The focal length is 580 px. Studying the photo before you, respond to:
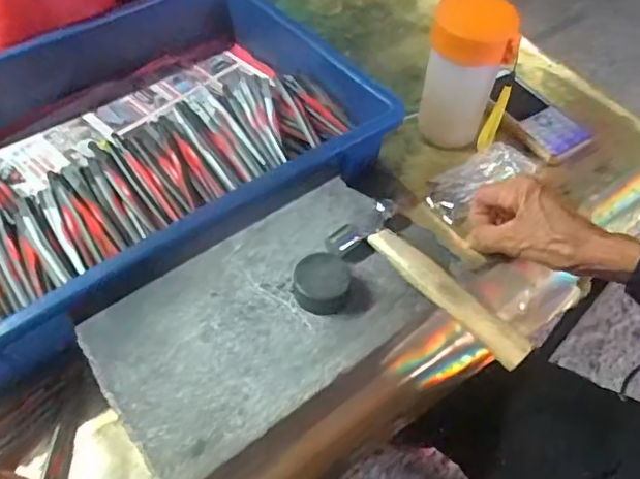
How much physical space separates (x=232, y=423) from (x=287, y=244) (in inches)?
5.35

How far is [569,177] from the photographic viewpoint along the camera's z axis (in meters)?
0.557

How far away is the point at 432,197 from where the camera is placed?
0.537 meters

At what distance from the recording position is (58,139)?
551 millimetres

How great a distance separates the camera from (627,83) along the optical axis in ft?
5.124

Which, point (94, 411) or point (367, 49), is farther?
point (367, 49)

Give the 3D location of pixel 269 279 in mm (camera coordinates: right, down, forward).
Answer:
(-35, 28, 405)

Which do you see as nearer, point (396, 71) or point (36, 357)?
point (36, 357)

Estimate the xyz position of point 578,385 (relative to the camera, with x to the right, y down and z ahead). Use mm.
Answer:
(214, 121, 479)

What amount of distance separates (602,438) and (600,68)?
4.585ft

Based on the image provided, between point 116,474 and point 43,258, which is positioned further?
point 43,258

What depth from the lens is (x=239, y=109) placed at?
503 mm

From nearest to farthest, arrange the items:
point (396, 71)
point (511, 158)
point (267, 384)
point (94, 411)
1. point (267, 384)
2. point (94, 411)
3. point (511, 158)
4. point (396, 71)

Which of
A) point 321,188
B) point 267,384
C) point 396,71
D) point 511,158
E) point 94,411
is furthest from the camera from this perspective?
point 396,71

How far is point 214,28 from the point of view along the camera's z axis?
0.623 meters

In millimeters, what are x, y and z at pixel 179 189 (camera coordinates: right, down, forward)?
(-111, -40, 458)

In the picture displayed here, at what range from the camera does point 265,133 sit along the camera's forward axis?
492mm

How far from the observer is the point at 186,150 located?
47.4cm

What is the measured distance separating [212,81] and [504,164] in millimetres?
313

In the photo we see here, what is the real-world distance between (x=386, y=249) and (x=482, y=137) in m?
0.204

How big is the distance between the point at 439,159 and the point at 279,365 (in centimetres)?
29.5

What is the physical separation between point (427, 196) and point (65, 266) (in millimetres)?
316

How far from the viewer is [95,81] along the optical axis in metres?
0.596
